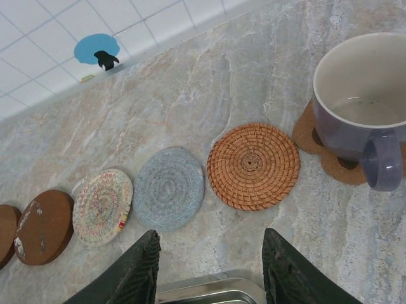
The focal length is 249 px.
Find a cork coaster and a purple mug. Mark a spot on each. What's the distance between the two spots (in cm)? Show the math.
Cork coaster: pixel (307, 130), depth ≈ 27.8 cm
Purple mug: pixel (361, 101), depth ≈ 26.0 cm
Offset in the image plane ≈ 5.9 cm
Depth offset = 27.8 - 26.0 = 1.8 cm
Straight-line distance = sqrt(offset in the image plane^2 + depth offset^2) = sqrt(5.9^2 + 1.8^2) = 6.2 cm
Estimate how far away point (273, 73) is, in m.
0.332
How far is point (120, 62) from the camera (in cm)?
50.0
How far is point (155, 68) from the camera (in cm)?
42.5
